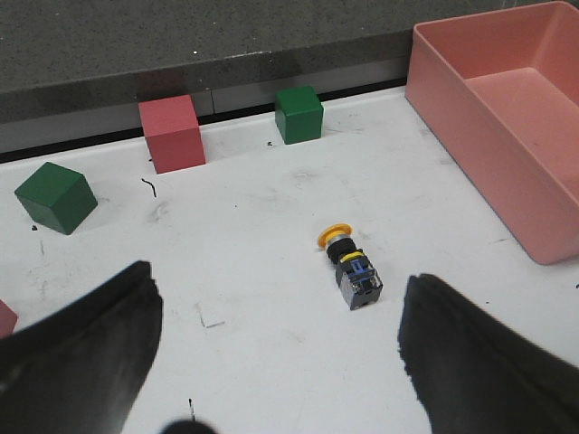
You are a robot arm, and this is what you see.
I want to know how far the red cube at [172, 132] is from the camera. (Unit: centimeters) 48.0
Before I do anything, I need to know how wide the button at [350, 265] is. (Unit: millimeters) 33
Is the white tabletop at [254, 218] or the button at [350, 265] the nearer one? button
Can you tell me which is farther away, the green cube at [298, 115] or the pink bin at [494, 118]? green cube
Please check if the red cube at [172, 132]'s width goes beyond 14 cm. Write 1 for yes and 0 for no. 0
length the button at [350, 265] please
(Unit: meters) 0.080
